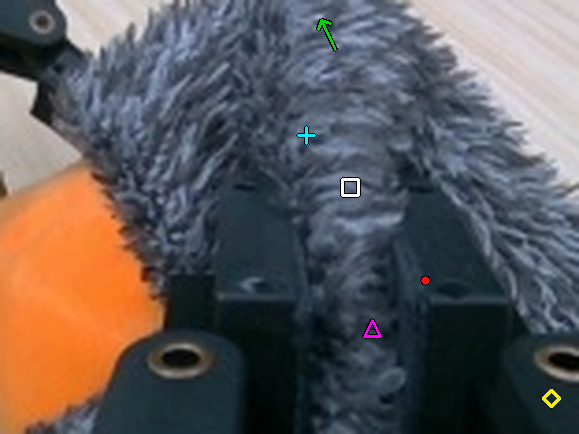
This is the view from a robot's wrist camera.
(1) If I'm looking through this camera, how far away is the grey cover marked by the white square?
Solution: About 9.2 cm.
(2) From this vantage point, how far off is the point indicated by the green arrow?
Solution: About 11.8 cm.
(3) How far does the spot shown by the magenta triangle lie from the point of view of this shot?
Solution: About 8.4 cm.
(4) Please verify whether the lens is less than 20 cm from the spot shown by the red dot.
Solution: Yes.
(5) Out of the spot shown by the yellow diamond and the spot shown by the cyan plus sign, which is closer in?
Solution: The spot shown by the yellow diamond.
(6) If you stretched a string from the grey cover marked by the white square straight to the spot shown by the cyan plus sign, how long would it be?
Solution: About 1.0 cm.
